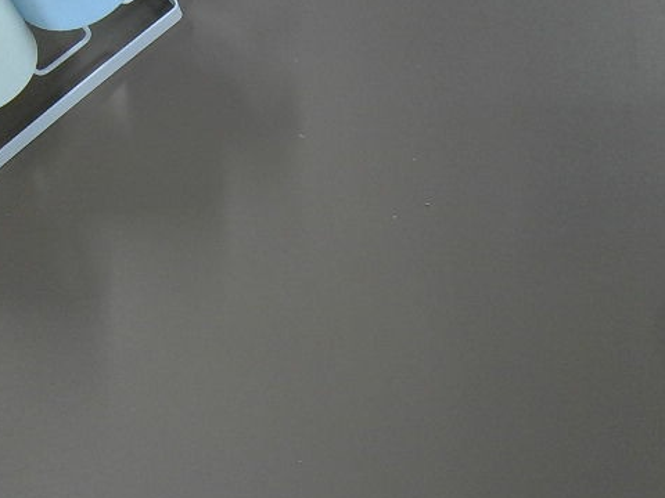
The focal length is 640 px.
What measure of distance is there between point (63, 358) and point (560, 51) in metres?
0.369

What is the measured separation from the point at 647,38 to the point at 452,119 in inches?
5.45

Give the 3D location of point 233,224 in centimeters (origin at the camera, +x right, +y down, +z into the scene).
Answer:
(-6.2, -1.5, 40.1)

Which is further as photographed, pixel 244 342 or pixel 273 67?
pixel 273 67

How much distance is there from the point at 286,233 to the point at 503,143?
0.487 ft

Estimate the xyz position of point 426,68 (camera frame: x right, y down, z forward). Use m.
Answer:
(0.060, -0.117, 0.420)

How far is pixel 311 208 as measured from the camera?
0.404 m

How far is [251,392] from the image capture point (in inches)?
15.14

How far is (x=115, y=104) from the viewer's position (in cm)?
41.1

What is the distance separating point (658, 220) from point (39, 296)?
0.385 m

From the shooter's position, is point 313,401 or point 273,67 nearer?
point 313,401

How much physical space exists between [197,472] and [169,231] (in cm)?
14.6

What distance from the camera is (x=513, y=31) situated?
42.6 cm

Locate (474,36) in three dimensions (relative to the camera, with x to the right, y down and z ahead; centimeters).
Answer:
(9.2, -13.8, 42.4)

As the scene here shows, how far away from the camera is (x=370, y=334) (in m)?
0.392

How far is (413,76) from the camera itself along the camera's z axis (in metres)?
0.419

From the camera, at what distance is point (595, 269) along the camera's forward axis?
40.2cm

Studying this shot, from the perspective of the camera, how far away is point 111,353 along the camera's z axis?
1.266ft

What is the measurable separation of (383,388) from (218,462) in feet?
0.351

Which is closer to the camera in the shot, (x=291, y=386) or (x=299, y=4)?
(x=291, y=386)

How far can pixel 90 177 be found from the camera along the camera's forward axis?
403 mm
